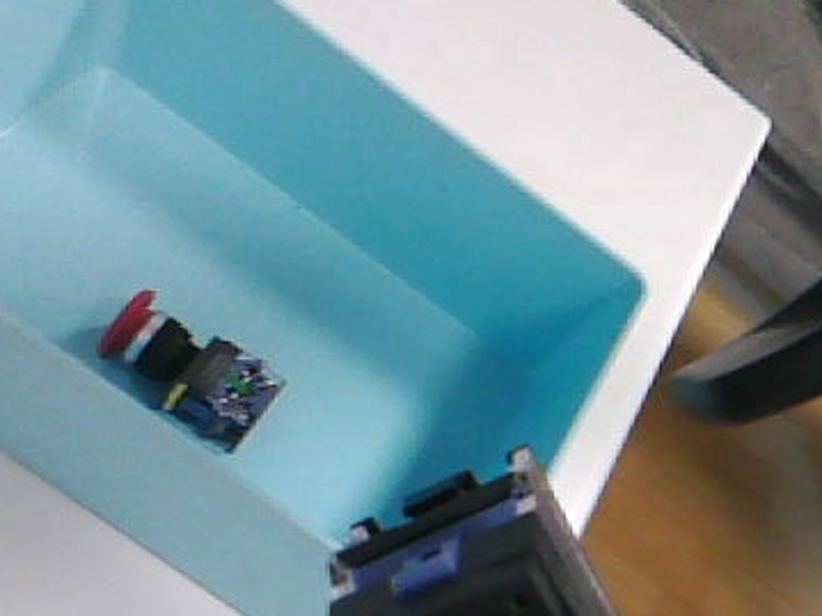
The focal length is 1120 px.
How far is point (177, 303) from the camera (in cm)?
54.3
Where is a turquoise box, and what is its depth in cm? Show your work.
Location: (113, 124)
Edges: (26, 464), (343, 55)
Apparent size = sqrt((343 - 26)^2 + (464 - 55)^2) = 517 px
Real size ≈ 24.7 cm
Distance = focal length * real size / apparent size = 1120 * 24.7 / 517 = 53.5 cm
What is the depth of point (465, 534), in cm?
12.7
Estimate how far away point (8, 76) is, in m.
0.505
